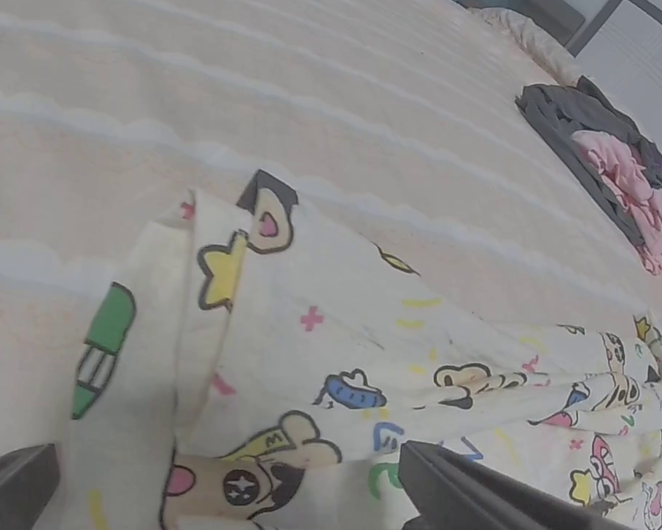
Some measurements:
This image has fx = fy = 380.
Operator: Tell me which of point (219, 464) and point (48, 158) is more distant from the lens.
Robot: Point (48, 158).
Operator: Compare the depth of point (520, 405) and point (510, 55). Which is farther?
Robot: Point (510, 55).
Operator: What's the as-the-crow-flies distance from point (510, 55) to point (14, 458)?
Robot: Approximately 108.7cm.
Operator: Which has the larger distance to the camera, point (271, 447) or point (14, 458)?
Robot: Point (271, 447).
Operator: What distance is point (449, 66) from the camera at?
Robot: Approximately 46.5cm.
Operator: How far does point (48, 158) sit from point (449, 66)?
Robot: Approximately 48.8cm.
